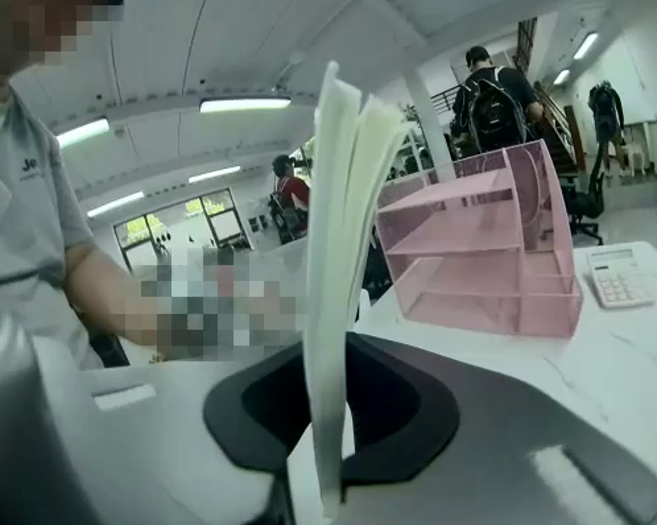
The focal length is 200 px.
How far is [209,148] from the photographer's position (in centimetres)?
334.7

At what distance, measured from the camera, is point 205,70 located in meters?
1.400

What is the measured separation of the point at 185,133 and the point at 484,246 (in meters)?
3.991

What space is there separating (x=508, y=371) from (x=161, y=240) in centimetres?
678.5

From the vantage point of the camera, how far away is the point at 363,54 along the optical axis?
188.0cm

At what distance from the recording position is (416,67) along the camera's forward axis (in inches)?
75.71

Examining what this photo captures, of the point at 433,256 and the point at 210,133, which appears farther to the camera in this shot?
the point at 210,133

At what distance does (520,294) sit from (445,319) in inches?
5.80

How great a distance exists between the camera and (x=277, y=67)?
1809 mm

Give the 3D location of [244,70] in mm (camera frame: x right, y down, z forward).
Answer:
(-1054, -2245, 1655)

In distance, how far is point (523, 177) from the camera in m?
0.321

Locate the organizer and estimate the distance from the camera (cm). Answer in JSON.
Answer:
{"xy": [483, 256], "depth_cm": 24.3}

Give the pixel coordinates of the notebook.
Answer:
(341, 290)

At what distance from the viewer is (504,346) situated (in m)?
0.240

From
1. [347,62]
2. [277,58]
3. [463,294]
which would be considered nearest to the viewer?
[463,294]

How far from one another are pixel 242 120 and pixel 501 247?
398.2 cm

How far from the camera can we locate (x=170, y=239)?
193.24 inches

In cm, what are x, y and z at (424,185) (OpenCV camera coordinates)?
(25.0, -19.8, 46.0)

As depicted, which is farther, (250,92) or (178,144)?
(178,144)
